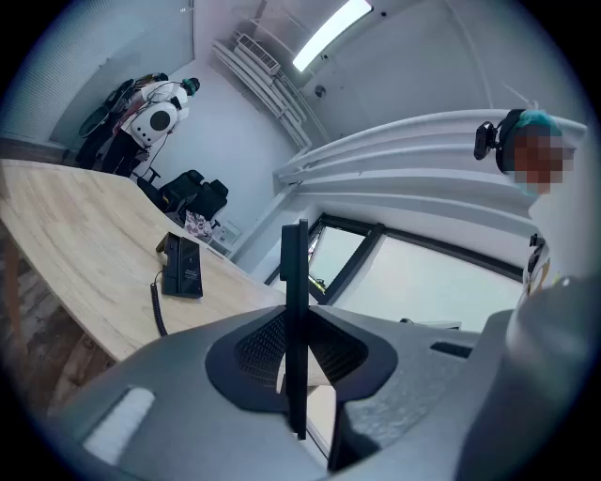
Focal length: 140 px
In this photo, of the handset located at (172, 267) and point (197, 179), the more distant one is point (197, 179).
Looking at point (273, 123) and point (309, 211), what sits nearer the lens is point (309, 211).
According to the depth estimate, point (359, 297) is 1.14 meters from the camera.
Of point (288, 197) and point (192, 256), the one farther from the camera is point (288, 197).
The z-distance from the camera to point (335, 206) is 1.68 meters.
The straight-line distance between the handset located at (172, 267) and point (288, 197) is 2.37 meters.
